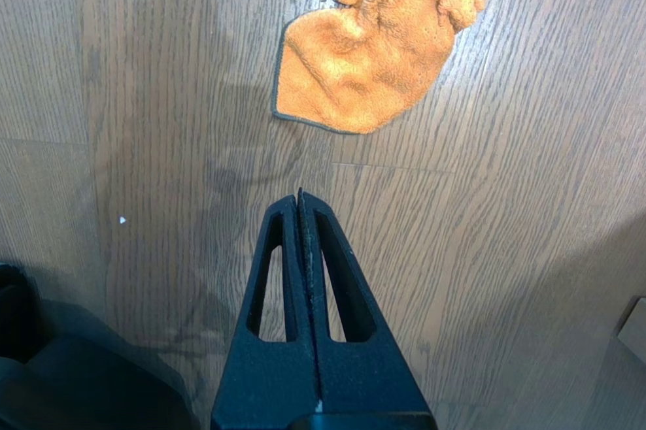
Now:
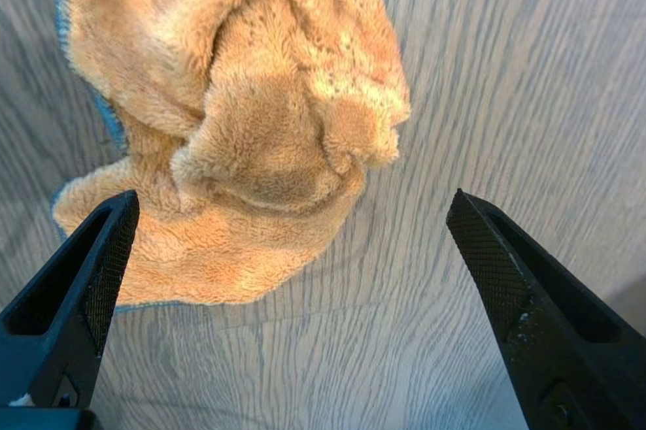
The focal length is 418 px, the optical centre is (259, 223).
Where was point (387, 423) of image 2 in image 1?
[426, 325]
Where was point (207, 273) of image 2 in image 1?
[346, 101]
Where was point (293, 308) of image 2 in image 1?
[385, 157]
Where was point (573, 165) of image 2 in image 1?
[580, 91]
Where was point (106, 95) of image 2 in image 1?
out of view
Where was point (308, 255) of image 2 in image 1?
[409, 103]
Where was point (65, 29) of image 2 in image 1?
out of view
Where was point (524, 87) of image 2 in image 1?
[547, 23]
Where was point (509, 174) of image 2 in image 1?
[537, 85]
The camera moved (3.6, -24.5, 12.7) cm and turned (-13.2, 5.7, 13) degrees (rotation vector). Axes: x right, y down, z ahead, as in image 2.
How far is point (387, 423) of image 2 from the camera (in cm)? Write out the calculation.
Match in image 1: (426, 325)
Lens distortion: small
Without the rotation = (426, 325) rotated by (13.2, -5.7, -13) degrees = (384, 193)
Disparity in y = 193 - 423 = -230 px
Pixels from centre = 193 - 223 = -30 px
Depth = (focal length * move down - pixels from centre * move ahead) / disparity = (418 * (-24.5) - (-30) * 12.7) / (-230) = (-10241 - (-381)) / (-230) = -9860 / (-230) = 42.9 cm
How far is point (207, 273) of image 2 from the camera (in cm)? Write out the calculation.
Match in image 1: (346, 101)
Lens distortion: small
Without the rotation = (346, 101) rotated by (13.2, -5.7, -13) degrees = (267, -24)
Disparity in y = -24 - 273 = -297 px
Pixels from centre = -24 - 223 = -247 px
Depth = (focal length * move down - pixels from centre * move ahead) / disparity = (418 * (-24.5) - (-247) * 12.7) / (-297) = (-10241 - (-3136.9)) / (-297) = -7104.1 / (-297) = 23.9 cm
